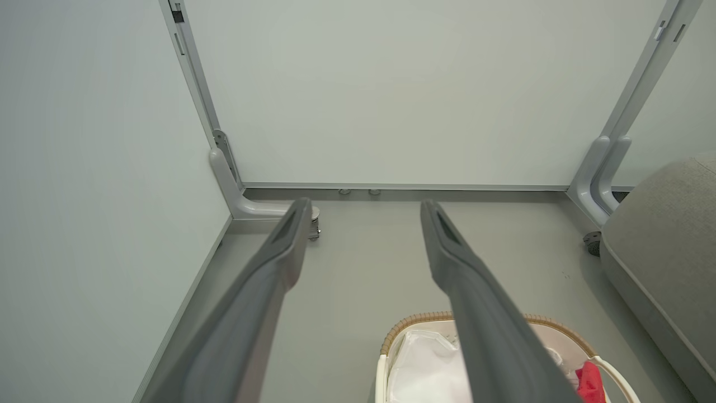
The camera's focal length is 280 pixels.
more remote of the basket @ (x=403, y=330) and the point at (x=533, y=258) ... The point at (x=533, y=258)
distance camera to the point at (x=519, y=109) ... 24.8 inches
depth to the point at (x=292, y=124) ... 25.5 inches
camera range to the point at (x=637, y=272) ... 18.6 inches
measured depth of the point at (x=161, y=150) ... 16.3 inches
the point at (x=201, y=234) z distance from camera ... 20.8 inches
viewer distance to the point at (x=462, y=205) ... 32.1 inches
